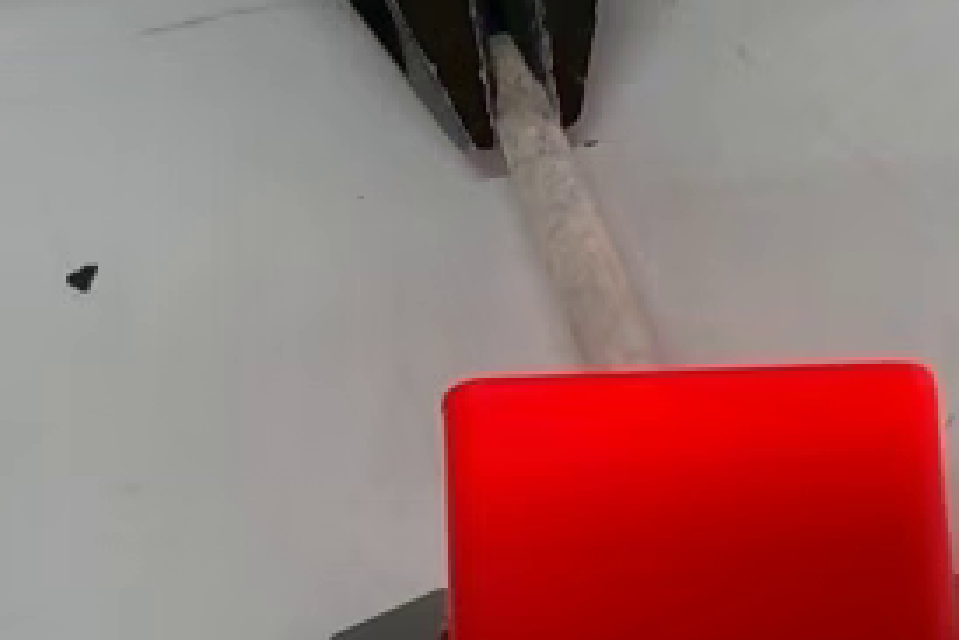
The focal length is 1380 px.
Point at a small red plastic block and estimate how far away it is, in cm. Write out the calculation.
Pixel: (705, 592)
Edge pixels: (453, 634), (957, 613)
Apparent size = √((957 − 453)² + (634 − 613)²) = 504 px
Physical size ≈ 2.9 cm
Distance = focal length × physical size / apparent size = 1380 × 2.9 / 504 = 7.9 cm
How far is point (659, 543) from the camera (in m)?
0.080
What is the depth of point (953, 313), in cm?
11.0
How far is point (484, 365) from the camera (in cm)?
10.8
